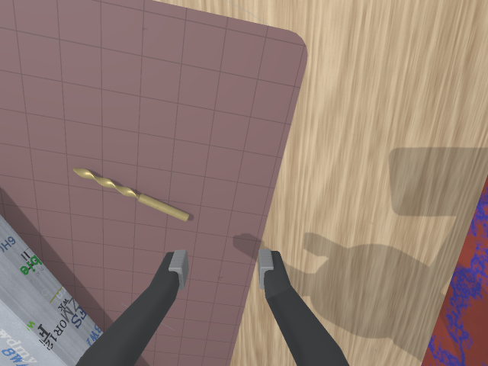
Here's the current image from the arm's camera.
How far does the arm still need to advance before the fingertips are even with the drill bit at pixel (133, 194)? 4.4 cm
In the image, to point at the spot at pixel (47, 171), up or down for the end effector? up
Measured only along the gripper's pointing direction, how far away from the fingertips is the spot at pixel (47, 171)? 4.8 cm
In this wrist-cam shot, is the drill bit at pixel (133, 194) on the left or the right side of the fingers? left
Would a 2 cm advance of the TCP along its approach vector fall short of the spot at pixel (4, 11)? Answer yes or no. yes
